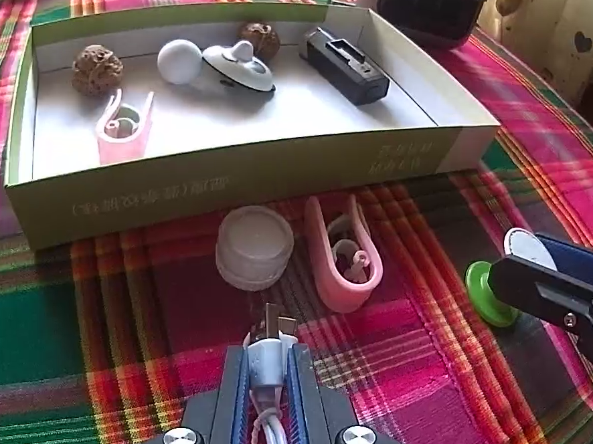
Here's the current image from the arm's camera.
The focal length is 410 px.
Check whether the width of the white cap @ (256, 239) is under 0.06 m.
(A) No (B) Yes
(B)
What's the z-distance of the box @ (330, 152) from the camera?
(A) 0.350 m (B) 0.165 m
(B)
